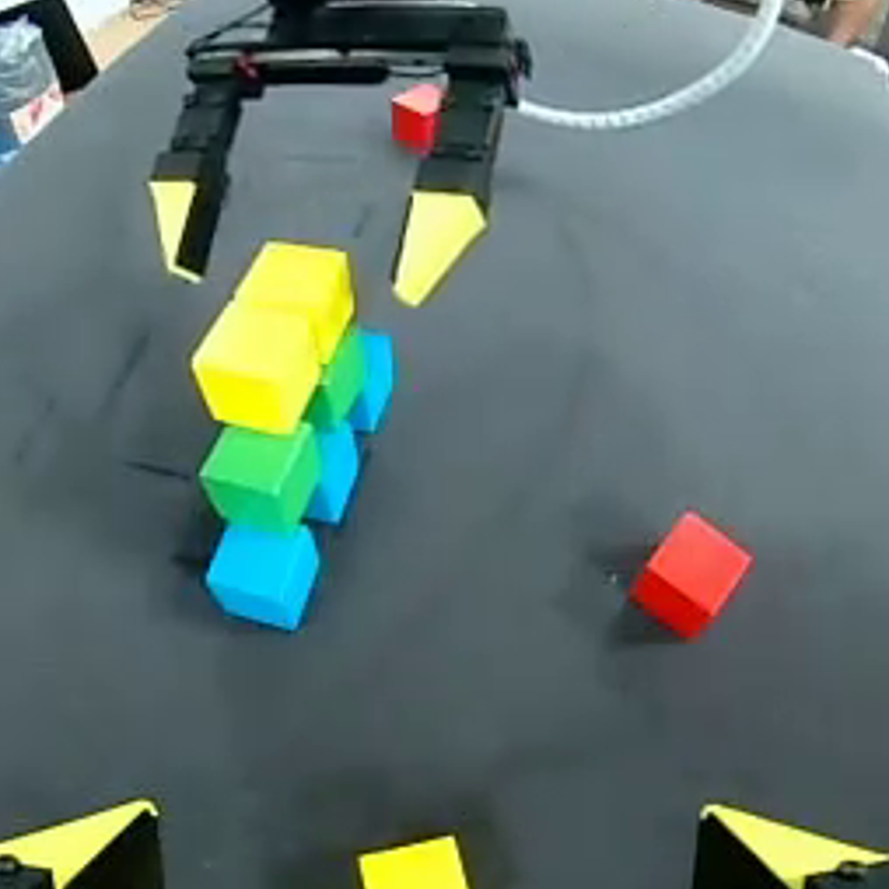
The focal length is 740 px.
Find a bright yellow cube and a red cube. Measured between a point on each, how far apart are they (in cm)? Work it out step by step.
Bright yellow cube: at (257, 365), depth ≈ 22.2 cm
Red cube: at (698, 565), depth ≈ 25.5 cm
Difference across the image ≈ 16.4 cm
Depth difference = 25.5 − 22.2 = 3.3 cm
Straight-line distance = √(difference across the image² + depth difference²) = √(16.4² + 3.3²) = 16.7 cm
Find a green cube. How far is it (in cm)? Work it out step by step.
Position in the image: (257, 477)
Edge pixels: (258, 430), (263, 525)
Size in pixels = √((263 − 258)² + (525 − 430)²) = 95 px
Physical size ≈ 3.2 cm
Distance = focal length × physical size ÷ size in pixels = 740 × 3.2 ÷ 95 = 24.9 cm
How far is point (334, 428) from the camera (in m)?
0.278
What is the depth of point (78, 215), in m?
0.396
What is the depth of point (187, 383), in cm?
33.1
